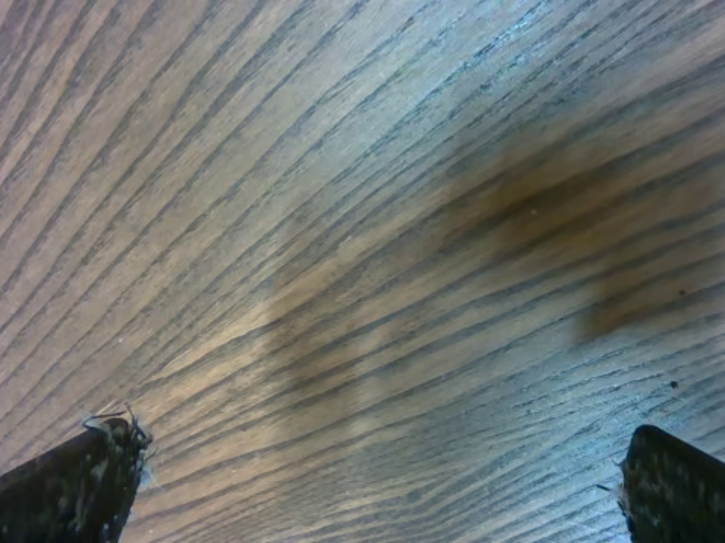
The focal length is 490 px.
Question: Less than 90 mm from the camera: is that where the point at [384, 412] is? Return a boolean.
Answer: False

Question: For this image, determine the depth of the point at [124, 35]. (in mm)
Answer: That's 137 mm.

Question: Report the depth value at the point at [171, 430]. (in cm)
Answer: About 17.3 cm from the camera.

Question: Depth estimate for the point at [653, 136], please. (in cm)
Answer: The camera is 10.2 cm from the point at [653, 136].

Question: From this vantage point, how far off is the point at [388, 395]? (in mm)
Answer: 141 mm from the camera.

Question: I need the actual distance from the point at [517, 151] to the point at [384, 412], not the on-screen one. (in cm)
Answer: About 8.2 cm apart.

